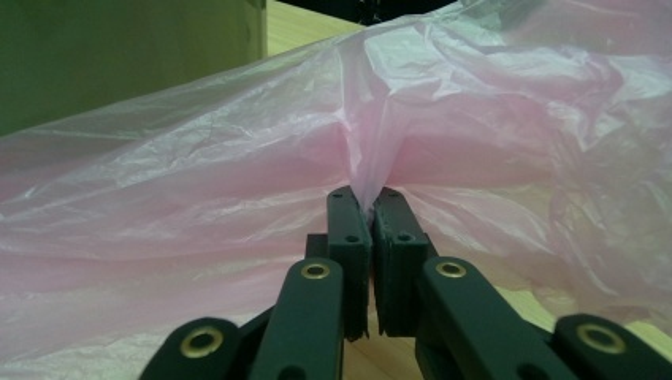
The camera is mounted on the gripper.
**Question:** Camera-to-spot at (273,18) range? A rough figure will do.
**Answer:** approx. 45 cm

